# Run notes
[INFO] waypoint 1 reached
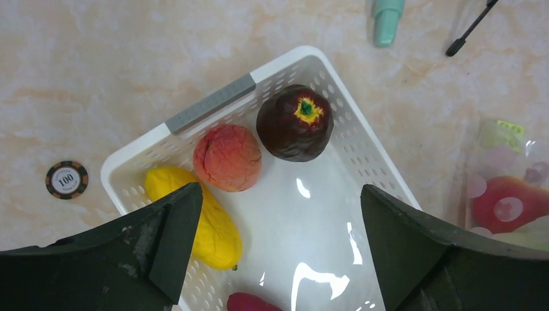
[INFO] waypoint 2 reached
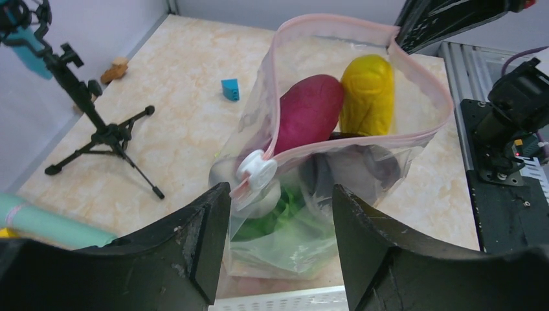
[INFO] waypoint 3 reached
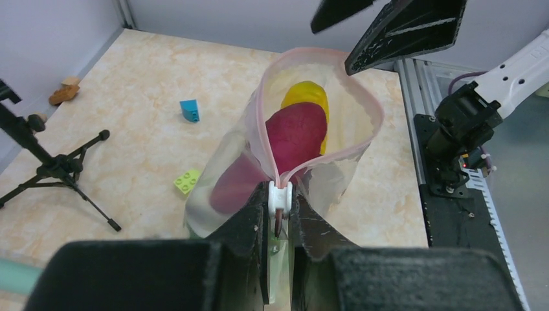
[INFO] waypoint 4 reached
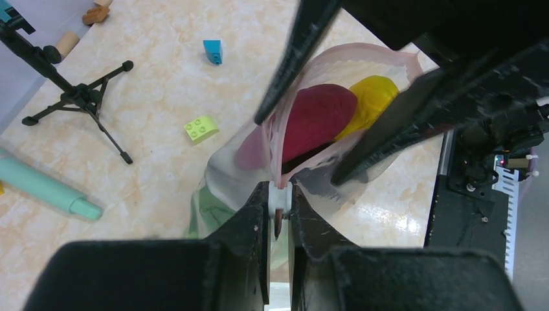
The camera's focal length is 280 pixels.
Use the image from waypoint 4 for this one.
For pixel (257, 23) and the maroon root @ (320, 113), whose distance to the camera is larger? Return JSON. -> {"value": "pixel (257, 23)"}
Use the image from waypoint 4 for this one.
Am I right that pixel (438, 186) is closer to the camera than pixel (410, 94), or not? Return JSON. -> {"value": false}
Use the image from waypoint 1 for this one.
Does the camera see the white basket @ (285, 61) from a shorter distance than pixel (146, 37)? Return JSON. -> {"value": true}
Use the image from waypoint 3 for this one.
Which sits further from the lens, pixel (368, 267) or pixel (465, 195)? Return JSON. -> {"value": "pixel (465, 195)"}
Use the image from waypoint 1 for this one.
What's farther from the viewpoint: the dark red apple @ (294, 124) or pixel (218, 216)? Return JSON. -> {"value": "pixel (218, 216)"}
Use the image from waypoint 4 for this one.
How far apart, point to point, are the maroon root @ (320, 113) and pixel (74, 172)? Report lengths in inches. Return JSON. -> {"value_in": 17.1}
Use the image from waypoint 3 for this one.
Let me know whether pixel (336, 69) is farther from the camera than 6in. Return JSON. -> {"value": true}
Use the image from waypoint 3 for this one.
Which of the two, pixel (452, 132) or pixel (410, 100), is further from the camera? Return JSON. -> {"value": "pixel (410, 100)"}
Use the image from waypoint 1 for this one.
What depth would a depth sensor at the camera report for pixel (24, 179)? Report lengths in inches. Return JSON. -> {"value_in": 11.1}
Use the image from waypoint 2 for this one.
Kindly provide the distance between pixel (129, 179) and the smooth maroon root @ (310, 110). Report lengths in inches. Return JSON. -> {"value_in": 14.5}
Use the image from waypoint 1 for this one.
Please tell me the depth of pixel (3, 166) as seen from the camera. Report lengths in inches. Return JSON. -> {"value_in": 11.1}
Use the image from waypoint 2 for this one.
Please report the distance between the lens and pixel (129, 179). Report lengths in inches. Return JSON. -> {"value_in": 17.7}
